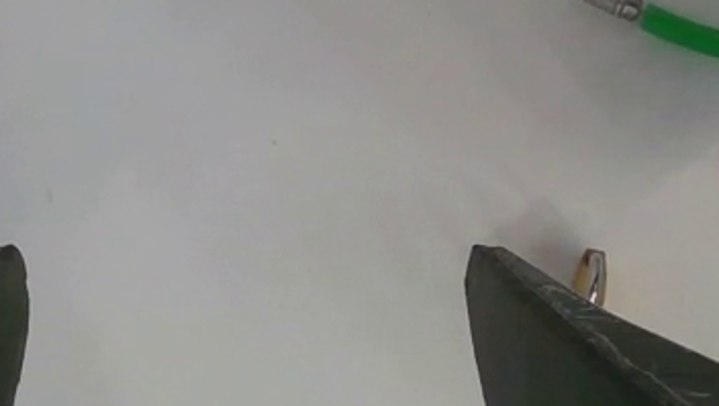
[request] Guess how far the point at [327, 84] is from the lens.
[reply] 0.418 m
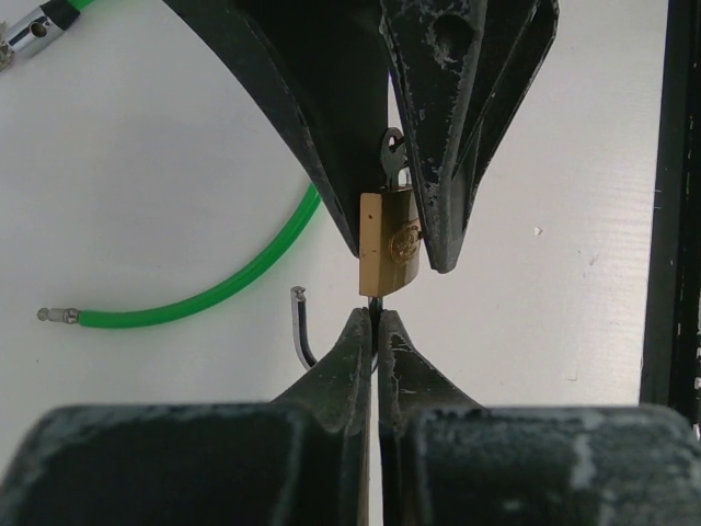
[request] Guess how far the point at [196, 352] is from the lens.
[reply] 0.335 m
